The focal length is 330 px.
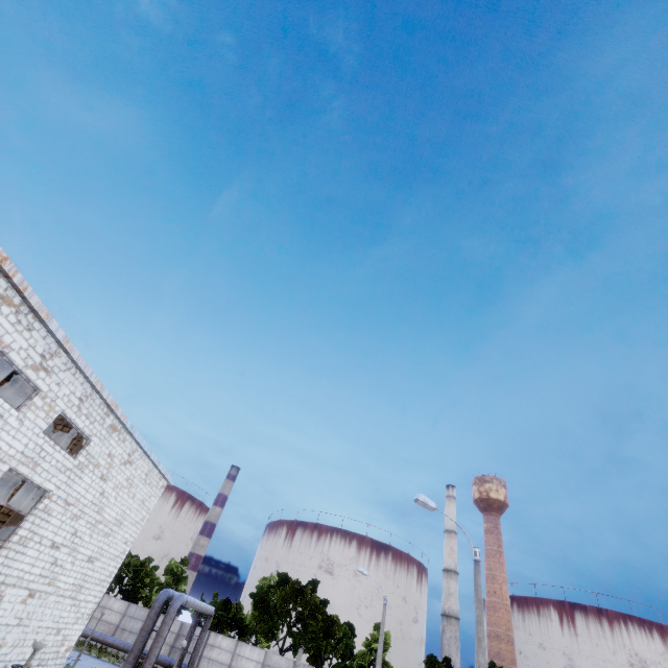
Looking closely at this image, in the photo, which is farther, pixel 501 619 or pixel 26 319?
pixel 501 619

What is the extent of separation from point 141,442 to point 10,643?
9401 mm

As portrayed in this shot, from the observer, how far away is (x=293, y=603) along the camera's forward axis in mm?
34375

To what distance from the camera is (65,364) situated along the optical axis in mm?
14188

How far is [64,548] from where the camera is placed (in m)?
16.6

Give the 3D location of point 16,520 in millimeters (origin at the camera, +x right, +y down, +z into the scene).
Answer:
(-13798, 8088, 14500)

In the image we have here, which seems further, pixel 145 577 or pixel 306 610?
pixel 145 577

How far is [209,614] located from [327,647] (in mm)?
19107

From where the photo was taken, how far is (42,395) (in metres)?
13.5

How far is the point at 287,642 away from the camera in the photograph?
78.8 m

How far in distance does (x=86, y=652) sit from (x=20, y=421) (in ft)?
97.5

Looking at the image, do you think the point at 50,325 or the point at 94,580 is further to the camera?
the point at 94,580

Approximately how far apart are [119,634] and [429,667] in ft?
102

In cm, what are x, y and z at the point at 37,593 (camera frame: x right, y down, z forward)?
(-1384, 1209, 1557)

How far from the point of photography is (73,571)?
17.6 meters

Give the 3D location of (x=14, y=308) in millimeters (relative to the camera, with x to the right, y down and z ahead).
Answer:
(-11165, -892, 11656)

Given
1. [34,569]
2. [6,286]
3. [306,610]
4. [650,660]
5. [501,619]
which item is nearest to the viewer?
[6,286]

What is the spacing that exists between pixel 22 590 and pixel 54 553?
155 cm

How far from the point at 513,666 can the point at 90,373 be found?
79.6 m

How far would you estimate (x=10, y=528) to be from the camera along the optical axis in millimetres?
14281

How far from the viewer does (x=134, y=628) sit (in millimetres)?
32344

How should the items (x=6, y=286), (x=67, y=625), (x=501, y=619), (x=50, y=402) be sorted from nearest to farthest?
(x=6, y=286)
(x=50, y=402)
(x=67, y=625)
(x=501, y=619)

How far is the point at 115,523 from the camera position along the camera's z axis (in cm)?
2014
